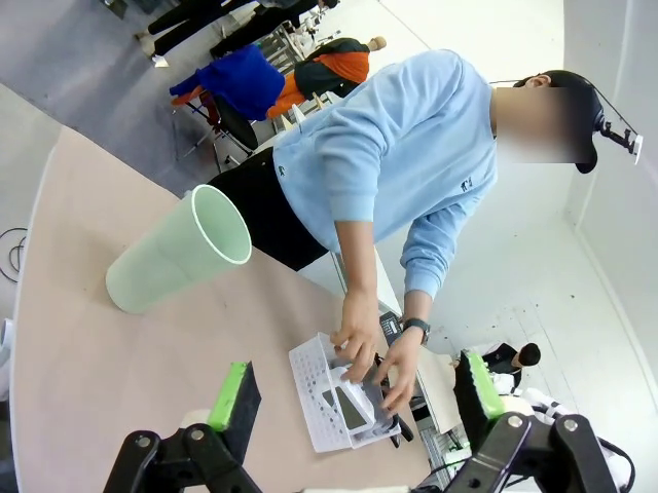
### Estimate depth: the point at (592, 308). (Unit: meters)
Depth: 2.99 metres.

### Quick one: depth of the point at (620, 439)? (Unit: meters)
I'd estimate 2.41 metres.

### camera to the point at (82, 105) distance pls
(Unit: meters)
Roughly 1.49 metres from the viewpoint.

